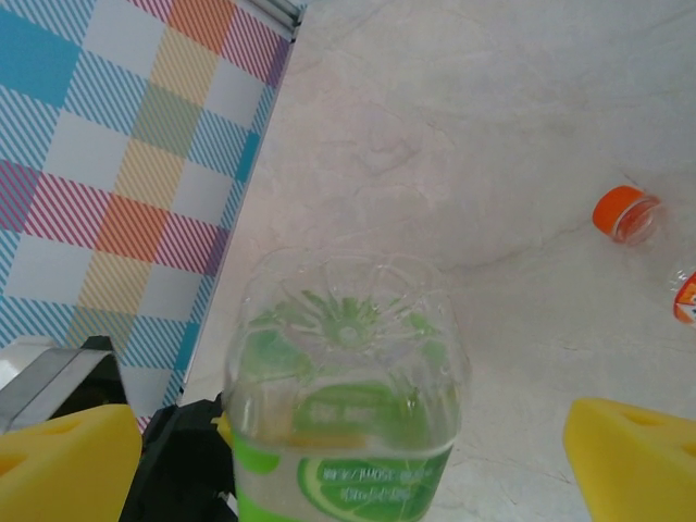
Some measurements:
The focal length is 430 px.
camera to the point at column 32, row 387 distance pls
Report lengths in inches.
5.2
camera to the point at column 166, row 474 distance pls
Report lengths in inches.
7.1
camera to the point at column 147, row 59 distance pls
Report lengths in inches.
24.2
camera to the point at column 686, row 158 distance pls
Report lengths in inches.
9.9
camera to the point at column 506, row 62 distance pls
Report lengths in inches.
14.2
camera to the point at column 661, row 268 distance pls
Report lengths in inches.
9.7
